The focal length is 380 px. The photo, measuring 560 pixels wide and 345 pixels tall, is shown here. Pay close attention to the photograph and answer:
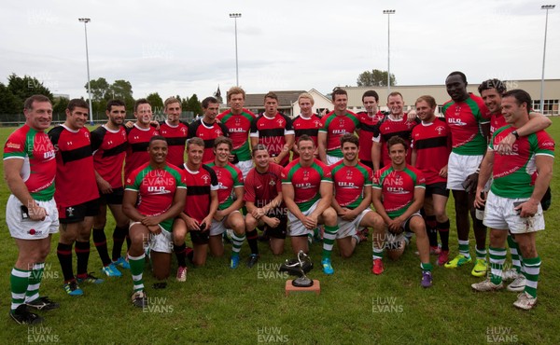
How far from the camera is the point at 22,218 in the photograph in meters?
3.85

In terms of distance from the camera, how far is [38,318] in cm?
403

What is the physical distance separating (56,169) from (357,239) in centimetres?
443

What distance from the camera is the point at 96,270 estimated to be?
17.9 ft

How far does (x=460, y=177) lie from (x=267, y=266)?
3011 mm

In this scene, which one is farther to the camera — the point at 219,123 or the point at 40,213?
the point at 219,123

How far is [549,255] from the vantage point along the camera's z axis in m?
5.62

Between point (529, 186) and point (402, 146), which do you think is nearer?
point (529, 186)

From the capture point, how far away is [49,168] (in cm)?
413

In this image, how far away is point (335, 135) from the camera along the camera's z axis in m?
6.89

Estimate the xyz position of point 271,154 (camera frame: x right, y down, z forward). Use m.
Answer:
(-0.16, -0.34, 7.00)

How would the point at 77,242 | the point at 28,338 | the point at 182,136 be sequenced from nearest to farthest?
the point at 28,338
the point at 77,242
the point at 182,136

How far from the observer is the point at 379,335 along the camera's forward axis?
148 inches

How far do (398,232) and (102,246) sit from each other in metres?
4.22

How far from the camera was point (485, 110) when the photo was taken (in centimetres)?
503

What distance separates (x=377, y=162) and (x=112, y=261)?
4.49m

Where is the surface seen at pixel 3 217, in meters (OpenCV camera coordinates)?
(-5.92, 0.97, 8.05)

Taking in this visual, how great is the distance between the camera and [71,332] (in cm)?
387

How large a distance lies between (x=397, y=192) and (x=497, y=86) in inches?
72.6

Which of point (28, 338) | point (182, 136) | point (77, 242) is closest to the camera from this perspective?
point (28, 338)

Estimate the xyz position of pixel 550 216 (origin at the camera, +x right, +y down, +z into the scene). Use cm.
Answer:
(529, 87, 737)

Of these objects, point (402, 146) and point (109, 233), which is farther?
point (109, 233)

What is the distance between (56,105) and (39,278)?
55670 millimetres
